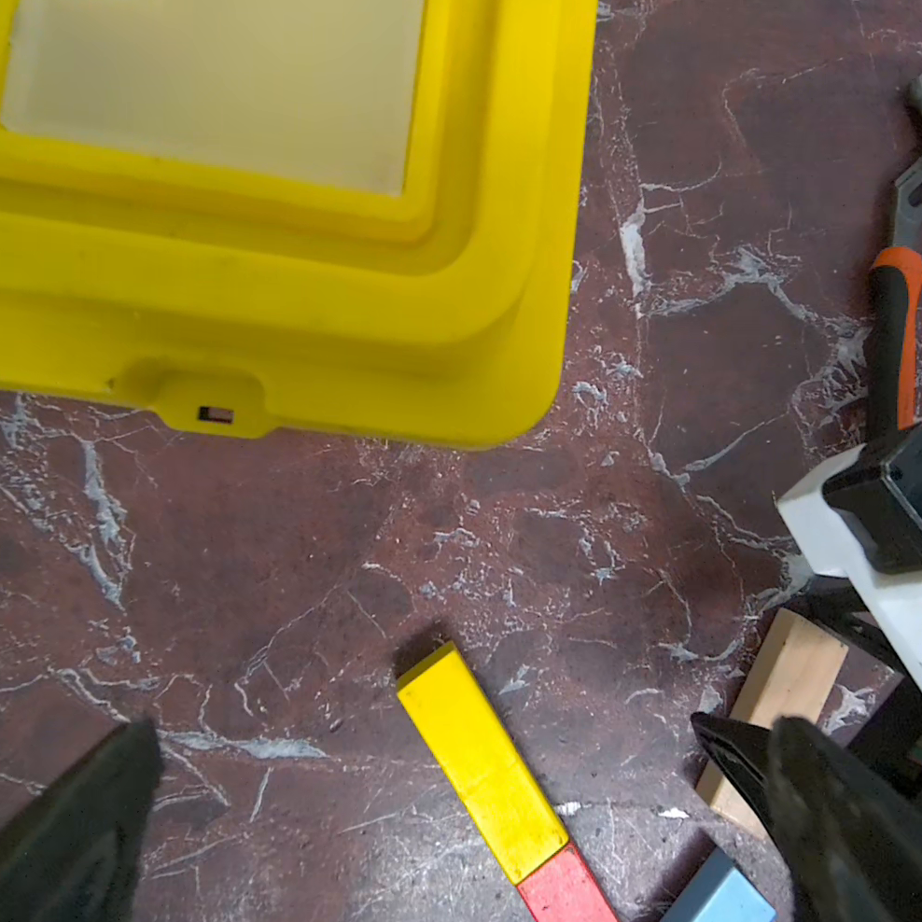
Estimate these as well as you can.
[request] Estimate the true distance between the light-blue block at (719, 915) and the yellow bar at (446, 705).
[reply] Approx. 14.8 cm.
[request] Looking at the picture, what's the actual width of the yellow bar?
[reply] Approx. 2.9 cm.
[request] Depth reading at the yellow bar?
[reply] Approx. 26.4 cm.
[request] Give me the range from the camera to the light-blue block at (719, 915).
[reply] Approx. 27.1 cm.
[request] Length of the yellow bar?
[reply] Approx. 9.4 cm.
